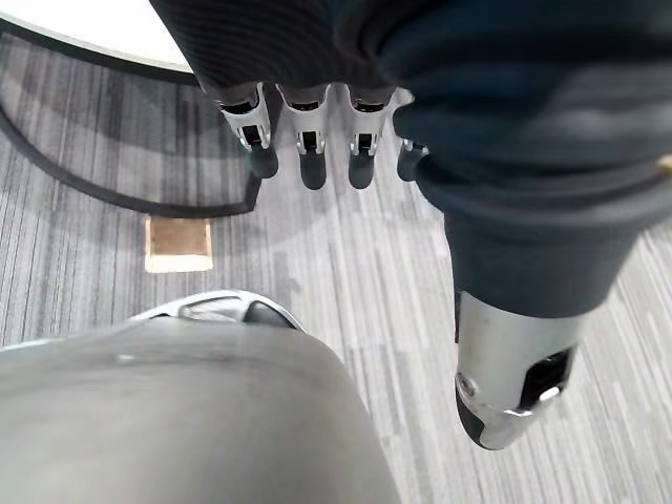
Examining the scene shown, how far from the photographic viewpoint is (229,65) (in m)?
0.090

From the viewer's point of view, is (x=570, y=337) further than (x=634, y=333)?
No

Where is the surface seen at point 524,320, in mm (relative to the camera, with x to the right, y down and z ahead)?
(39, 13, 69)

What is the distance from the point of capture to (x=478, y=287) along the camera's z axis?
0.233ft

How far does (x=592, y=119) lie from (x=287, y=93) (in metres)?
0.119

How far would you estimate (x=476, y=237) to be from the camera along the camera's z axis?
0.064 m

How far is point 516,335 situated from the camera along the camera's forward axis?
7.2 centimetres

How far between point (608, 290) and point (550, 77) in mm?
51

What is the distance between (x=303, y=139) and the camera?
0.172 metres

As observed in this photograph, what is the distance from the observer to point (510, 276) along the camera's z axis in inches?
2.56

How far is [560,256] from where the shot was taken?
0.060m

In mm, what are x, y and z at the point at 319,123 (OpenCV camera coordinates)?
(-13, -71, 162)

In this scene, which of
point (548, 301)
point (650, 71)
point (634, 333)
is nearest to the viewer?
point (650, 71)

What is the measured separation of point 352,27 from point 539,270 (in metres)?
0.059

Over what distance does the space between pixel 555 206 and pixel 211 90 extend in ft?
0.356

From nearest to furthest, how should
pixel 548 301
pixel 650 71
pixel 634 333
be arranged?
1. pixel 650 71
2. pixel 548 301
3. pixel 634 333

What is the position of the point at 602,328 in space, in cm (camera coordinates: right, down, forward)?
(61.1, 15.7, 75.6)

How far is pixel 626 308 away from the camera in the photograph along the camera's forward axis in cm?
80.8

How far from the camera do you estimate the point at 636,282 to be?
2.778 ft

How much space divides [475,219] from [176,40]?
8.8 centimetres

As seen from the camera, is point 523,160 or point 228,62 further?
point 228,62

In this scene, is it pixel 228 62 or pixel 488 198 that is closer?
pixel 488 198
